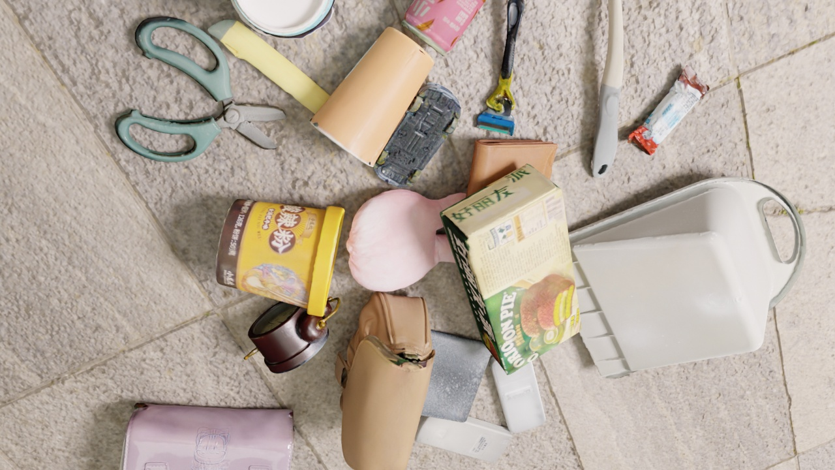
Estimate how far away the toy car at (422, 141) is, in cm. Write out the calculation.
Edges: (449, 90), (388, 184)
Physical size across the line of sight ≈ 12.0 cm
Size in pixels = √((449 − 388)² + (184 − 90)²) = 112 px
Focal length ≈ 600 px
Depth = focal length × physical size / size in pixels = 600 × 12.0 / 112 = 64.3 cm
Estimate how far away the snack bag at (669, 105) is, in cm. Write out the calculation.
Edges: (697, 75), (640, 147)
Physical size across the line of sight ≈ 10.4 cm
Size in pixels = √((697 − 640)² + (147 − 75)²) = 92 px
Depth = focal length × physical size / size in pixels = 600 × 10.4 / 92 = 67.8 cm
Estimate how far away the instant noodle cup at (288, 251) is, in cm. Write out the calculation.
Edges: (219, 240), (334, 263)
Physical size across the line of sight ≈ 12.5 cm
Size in pixels = √((334 − 219)² + (263 − 240)²) = 117 px
Depth = focal length × physical size / size in pixels = 600 × 12.5 / 117 = 64.1 cm
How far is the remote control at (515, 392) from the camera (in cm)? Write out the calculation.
Edges: (495, 360), (513, 433)
Physical size across the line of sight ≈ 10.3 cm
Size in pixels = √((513 − 495)² + (433 − 360)²) = 75 px
Depth = focal length × physical size / size in pixels = 600 × 10.3 / 75 = 82.4 cm
